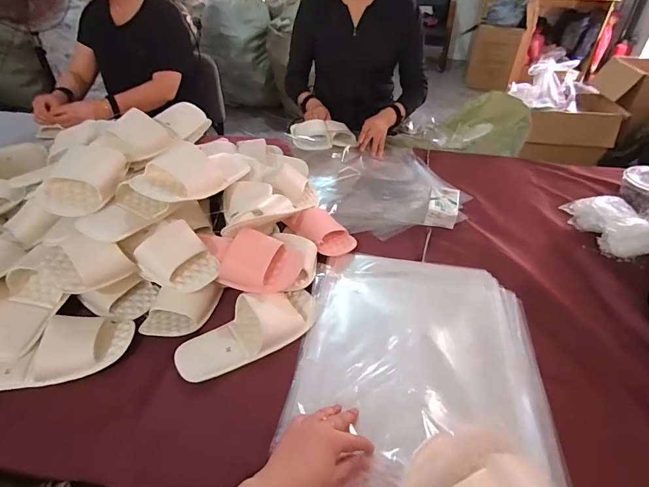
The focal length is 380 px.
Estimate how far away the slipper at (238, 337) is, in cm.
58.1
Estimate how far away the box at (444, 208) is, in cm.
87.1
